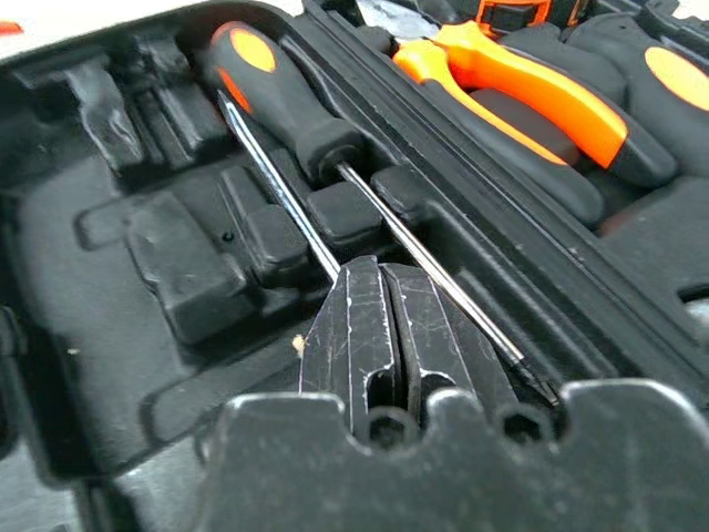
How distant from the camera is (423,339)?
2.63 inches

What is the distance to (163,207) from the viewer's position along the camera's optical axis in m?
0.13

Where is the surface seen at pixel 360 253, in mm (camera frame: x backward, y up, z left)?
(-125, 3, -3)

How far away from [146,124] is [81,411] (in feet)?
0.33

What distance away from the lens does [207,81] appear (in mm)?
168

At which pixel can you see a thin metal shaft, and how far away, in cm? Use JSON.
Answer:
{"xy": [278, 183], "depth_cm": 13.6}

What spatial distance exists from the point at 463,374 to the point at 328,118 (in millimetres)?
108

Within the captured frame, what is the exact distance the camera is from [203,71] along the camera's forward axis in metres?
0.17

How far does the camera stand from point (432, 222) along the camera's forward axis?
0.13 metres

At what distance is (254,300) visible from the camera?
0.398ft

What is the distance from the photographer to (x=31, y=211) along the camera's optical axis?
149mm

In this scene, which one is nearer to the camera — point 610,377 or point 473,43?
point 610,377

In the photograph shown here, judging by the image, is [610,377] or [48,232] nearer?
[610,377]

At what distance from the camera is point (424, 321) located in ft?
0.23

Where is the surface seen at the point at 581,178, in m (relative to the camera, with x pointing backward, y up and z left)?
(-0.127, 0.025, -0.068)

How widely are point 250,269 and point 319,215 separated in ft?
0.08

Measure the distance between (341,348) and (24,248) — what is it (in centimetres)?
12.8

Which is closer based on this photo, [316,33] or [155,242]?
[155,242]
